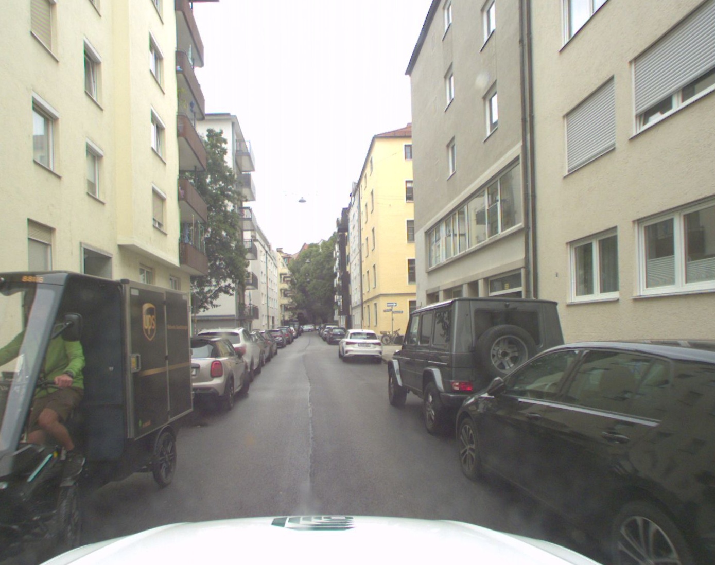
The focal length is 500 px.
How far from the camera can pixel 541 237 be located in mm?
12805

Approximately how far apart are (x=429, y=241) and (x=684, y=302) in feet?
53.7

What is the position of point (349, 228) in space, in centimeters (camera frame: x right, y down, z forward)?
(-145, -685, 6692)

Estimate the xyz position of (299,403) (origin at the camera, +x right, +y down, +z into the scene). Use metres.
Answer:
(-1.24, 2.44, 9.91)

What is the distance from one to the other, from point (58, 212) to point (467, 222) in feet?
42.6

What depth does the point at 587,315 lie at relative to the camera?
10.8 meters

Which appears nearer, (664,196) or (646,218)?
(664,196)

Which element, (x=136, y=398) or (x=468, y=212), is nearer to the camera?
(x=136, y=398)

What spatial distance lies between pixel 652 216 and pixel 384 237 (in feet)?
107

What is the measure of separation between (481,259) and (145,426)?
14.1 metres

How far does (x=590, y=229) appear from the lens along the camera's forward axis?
35.1ft

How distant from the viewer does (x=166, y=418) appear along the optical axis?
4.72 meters

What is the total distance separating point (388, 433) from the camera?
727 cm

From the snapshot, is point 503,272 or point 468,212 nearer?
point 503,272

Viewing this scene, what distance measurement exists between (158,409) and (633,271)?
8356 mm

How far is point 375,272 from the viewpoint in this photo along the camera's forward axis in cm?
4503

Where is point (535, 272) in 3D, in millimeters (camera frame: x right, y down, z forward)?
(4241, -166, 12812)

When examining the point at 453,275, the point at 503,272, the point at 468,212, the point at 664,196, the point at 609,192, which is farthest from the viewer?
the point at 453,275

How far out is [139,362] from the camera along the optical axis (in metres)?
4.25

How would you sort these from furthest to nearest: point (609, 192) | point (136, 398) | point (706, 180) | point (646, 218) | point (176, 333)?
point (609, 192), point (646, 218), point (706, 180), point (176, 333), point (136, 398)

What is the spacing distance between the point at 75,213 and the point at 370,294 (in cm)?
3617

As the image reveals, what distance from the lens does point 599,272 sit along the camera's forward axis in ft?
34.8

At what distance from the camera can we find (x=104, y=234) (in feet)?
46.2
